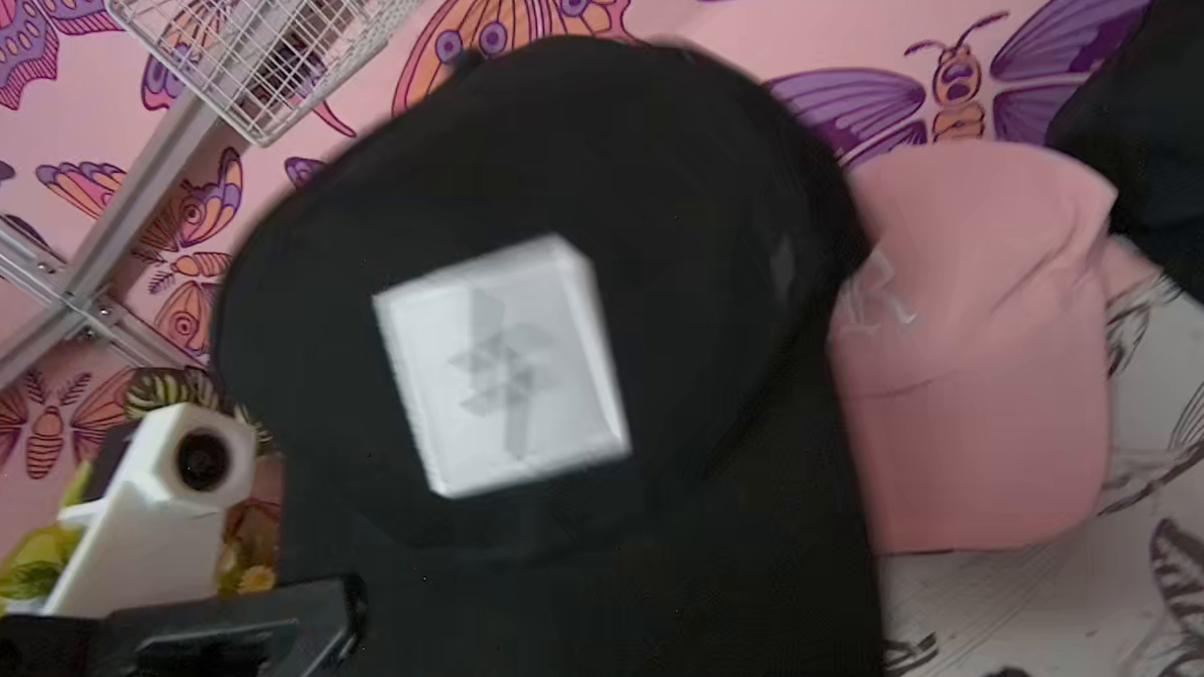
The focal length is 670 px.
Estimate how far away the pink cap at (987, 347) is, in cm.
29.8
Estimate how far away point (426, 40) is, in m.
0.50
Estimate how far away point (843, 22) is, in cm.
43.8
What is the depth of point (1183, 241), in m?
0.33
